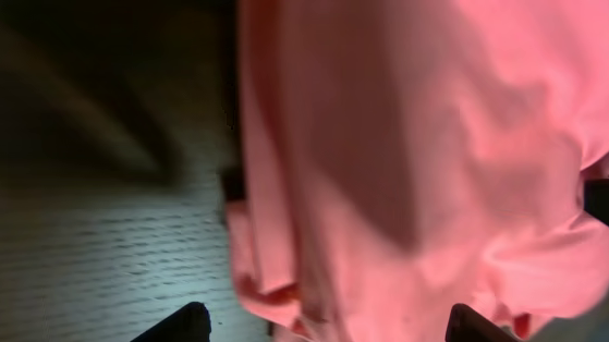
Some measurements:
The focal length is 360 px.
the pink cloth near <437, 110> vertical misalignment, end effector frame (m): up by 0.050
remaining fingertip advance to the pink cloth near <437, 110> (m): 0.030
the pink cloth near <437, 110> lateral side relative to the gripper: right
